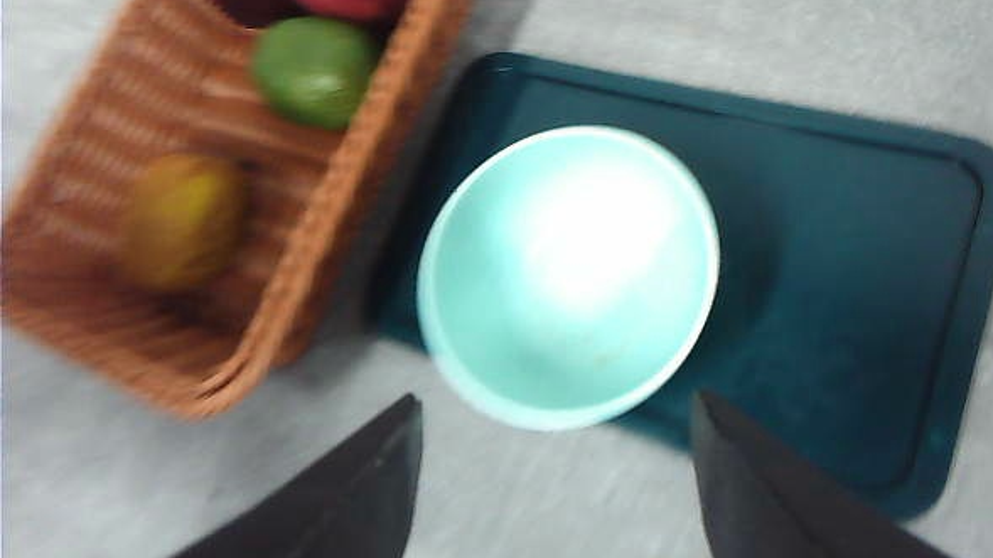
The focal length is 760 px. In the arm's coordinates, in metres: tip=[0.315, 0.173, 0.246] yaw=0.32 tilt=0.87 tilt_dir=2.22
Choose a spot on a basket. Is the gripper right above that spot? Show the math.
Basket: at (118, 290)
Spot straight below the gripper: (739, 521)
Offset right in the image ≈ -0.317 m
Offset up in the image ≈ 0.121 m
Image right, in the arm's axes = (cos(yaw), sin(yaw)) = (cos(0.32), sin(0.32)) = (0.949, 0.315)
Image up, in the arm's axes = (-sin(yaw), cos(yaw)) = (-0.315, 0.949)
Move = offset right × image right + offset up × image up = -0.317 × (0.949, 0.315) + 0.121 × (-0.315, 0.949) = (-0.339, 0.015) m
Goal = tip + move = (0.315, 0.173) + (-0.339, 0.015) = (-0.024, 0.188) m
Distance to move = √((-0.339)² + 0.015²) = 0.339 m
Lined up (within 0.02 m)? 0.339 ≥ 0.02, so no
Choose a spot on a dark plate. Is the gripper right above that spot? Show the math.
Dark plate: at (877, 290)
Spot straight below the gripper: (739, 521)
Offset right in the image ≈ 0.065 m
Offset up in the image ≈ 0.088 m
Image right, in the arm's axes = (cos(yaw), sin(yaw)) = (cos(0.32), sin(0.32)) = (0.949, 0.315)
Image up, in the arm's axes = (-sin(yaw), cos(yaw)) = (-0.315, 0.949)
Move = offset right × image right + offset up × image up = 0.065 × (0.949, 0.315) + 0.088 × (-0.315, 0.949) = (0.034, 0.104) m
Goal = tip + move = (0.315, 0.173) + (0.034, 0.104) = (0.349, 0.277) m
Distance to move = √(0.034² + 0.104²) = 0.109 m
Lined up (within 0.02 m)? 0.109 ≥ 0.02, so no
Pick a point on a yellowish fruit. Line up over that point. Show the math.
Yellowish fruit: at (182, 221)
Spot straight below the gripper: (739, 521)
Offset right in the image ≈ -0.239 m
Offset up in the image ≈ 0.133 m
Image right, in the arm's axes = (cos(yaw), sin(yaw)) = (cos(0.32), sin(0.32)) = (0.949, 0.315)
Image up, in the arm's axes = (-sin(yaw), cos(yaw)) = (-0.315, 0.949)
Move = offset right × image right + offset up × image up = -0.239 × (0.949, 0.315) + 0.133 × (-0.315, 0.949) = (-0.269, 0.051) m
Goal = tip + move = (0.315, 0.173) + (-0.269, 0.051) = (0.046, 0.224) m
Distance to move = √((-0.269)² + 0.051²) = 0.274 m
Lined up already (within 0.02 m)? 0.274 ≥ 0.02, so no
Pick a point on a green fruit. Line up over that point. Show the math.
Green fruit: at (312, 69)
Spot straight below the gripper: (739, 521)
Offset right in the image ≈ -0.173 m
Offset up in the image ≈ 0.201 m
Image right, in the arm's axes = (cos(yaw), sin(yaw)) = (cos(0.32), sin(0.32)) = (0.949, 0.315)
Image up, in the arm's axes = (-sin(yaw), cos(yaw)) = (-0.315, 0.949)
Move = offset right × image right + offset up × image up = -0.173 × (0.949, 0.315) + 0.201 × (-0.315, 0.949) = (-0.227, 0.136) m
Goal = tip + move = (0.315, 0.173) + (-0.227, 0.136) = (0.088, 0.309) m
Distance to move = √((-0.227)² + 0.136²) = 0.265 m
Lined up already (within 0.02 m)? 0.265 ≥ 0.02, so no
